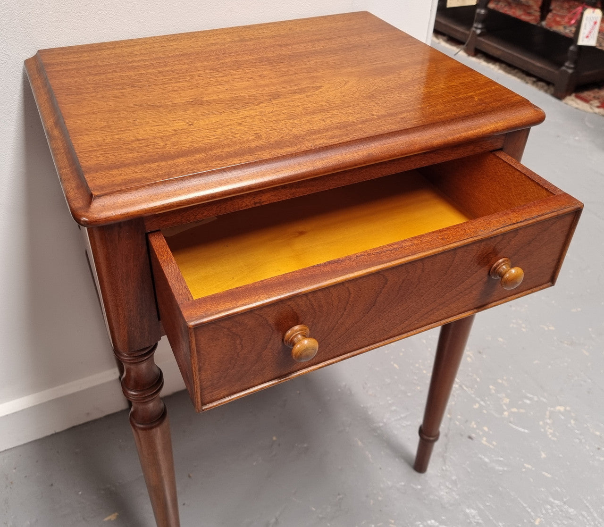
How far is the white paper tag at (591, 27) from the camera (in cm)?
199.0
